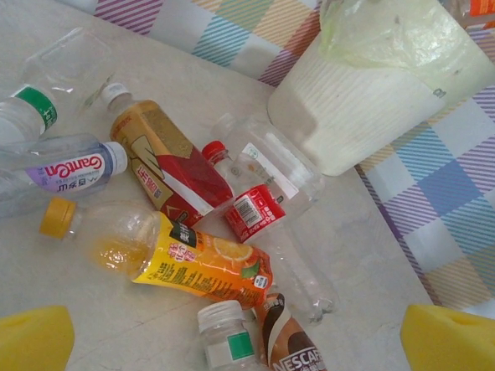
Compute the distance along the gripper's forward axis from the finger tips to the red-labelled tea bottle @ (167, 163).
about 23.3 cm
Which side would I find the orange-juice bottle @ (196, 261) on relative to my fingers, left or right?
left
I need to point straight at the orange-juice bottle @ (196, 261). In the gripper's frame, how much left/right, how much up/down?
left 3.2 cm; down 9.8 cm
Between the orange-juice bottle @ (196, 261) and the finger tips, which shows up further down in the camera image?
the finger tips
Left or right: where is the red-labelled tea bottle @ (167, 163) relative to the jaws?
left
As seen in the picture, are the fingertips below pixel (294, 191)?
yes
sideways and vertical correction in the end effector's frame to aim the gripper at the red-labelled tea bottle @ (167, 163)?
left 6.4 cm; down 3.7 cm
